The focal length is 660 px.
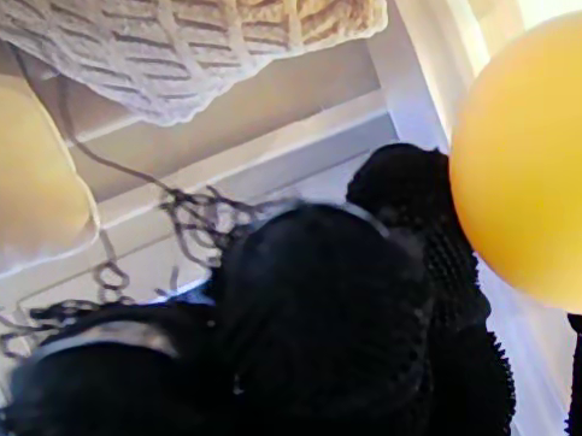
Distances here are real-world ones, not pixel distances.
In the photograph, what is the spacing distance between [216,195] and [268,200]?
0.114 feet

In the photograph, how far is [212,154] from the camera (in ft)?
1.618

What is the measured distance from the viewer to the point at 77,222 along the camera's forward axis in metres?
0.488

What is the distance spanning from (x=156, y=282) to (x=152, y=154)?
8.8cm

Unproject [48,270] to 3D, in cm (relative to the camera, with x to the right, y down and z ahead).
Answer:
(-15.3, 3.7, 48.8)

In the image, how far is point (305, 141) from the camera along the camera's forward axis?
1.618ft

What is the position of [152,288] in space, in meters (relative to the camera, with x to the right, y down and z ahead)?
(-0.090, 0.049, 0.484)

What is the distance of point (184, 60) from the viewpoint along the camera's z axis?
0.501 metres

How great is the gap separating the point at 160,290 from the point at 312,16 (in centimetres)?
22.2

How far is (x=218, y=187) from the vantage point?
0.490 m

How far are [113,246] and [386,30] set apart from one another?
246 mm

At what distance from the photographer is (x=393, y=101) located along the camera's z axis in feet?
1.636

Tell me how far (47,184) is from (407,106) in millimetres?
250

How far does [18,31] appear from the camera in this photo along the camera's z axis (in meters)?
0.503

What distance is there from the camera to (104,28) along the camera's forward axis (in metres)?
0.505

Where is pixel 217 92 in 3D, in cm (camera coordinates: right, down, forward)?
(-4.6, -8.7, 49.9)

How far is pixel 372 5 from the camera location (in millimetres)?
504
